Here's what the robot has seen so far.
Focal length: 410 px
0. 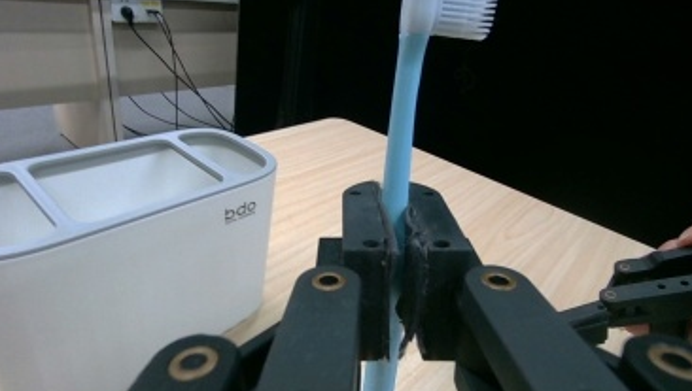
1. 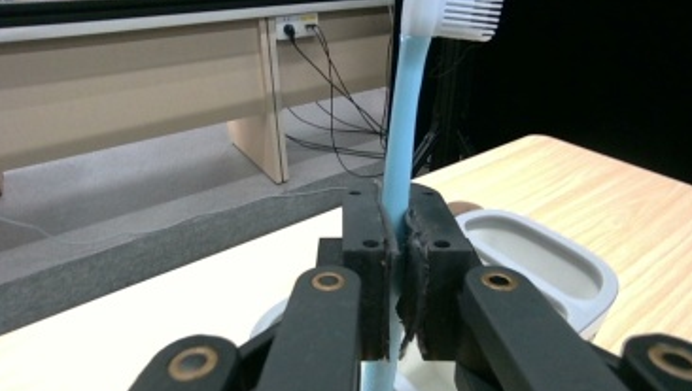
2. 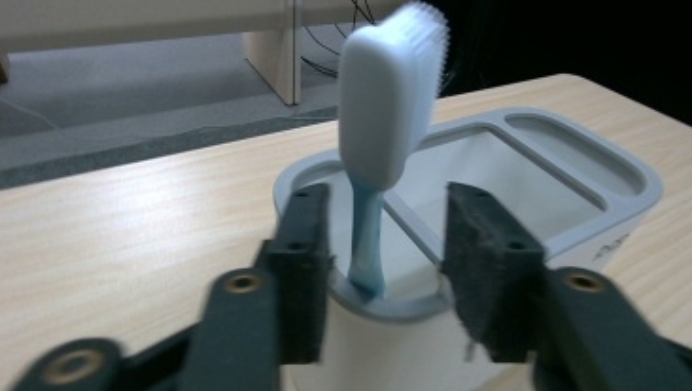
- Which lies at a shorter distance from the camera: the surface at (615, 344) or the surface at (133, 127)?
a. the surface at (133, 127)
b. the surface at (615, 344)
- b
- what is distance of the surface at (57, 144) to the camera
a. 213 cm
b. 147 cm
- b
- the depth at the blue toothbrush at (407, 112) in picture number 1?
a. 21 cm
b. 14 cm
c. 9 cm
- c
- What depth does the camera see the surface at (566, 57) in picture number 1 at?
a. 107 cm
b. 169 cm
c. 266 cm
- a
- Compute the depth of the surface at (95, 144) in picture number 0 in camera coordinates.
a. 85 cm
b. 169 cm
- b
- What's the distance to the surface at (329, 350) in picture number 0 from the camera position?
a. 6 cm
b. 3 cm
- a
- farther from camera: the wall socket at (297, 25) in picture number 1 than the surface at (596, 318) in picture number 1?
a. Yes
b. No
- a
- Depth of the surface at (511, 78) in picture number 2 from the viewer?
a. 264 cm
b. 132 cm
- b
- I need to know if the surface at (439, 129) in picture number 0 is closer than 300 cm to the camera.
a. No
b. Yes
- b
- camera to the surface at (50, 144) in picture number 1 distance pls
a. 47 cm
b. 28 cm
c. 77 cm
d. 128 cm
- d
